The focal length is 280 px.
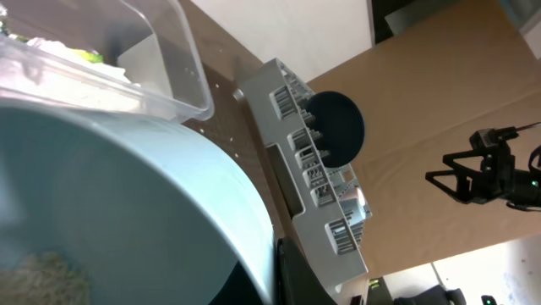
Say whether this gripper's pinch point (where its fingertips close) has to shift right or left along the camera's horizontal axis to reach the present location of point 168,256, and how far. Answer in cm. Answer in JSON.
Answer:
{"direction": "left", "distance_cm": 4.9}

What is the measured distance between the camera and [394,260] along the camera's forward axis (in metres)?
1.023

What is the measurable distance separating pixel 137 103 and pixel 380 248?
107.7cm

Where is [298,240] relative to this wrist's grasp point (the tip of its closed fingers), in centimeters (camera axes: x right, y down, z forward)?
(5.2, 13.7, 44.2)

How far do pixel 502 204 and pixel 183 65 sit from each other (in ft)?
3.607

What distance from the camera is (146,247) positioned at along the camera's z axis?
0.430ft

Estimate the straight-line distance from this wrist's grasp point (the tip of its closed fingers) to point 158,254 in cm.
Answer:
6.7

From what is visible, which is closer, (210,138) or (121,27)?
(121,27)

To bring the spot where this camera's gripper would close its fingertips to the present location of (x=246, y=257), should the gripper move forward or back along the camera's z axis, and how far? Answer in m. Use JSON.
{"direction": "back", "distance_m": 0.030}

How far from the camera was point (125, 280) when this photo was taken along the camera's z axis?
0.133m

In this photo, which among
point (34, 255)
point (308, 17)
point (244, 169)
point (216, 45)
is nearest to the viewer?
point (34, 255)

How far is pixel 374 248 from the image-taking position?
1052mm

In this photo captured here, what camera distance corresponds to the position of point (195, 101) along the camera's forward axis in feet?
0.747

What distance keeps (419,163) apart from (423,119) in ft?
0.531

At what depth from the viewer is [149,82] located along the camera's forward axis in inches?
9.75

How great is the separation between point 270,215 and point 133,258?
1.136 ft

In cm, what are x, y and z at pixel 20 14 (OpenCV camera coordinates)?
(-19.2, -10.5, 20.8)

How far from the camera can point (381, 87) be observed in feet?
3.480

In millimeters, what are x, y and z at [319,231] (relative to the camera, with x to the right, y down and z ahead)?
(92, 153, 534)

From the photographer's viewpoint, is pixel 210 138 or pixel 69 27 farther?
pixel 210 138

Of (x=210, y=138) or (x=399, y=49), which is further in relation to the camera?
(x=399, y=49)

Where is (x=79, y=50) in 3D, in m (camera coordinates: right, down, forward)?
(-0.168, -0.089, 0.236)

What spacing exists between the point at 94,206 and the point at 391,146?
1.062m

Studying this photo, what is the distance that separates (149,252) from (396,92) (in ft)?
3.566

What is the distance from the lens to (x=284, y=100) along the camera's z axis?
56.5cm

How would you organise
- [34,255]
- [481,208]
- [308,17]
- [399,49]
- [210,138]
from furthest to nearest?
[399,49] > [481,208] > [308,17] > [210,138] > [34,255]

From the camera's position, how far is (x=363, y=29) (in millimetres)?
930
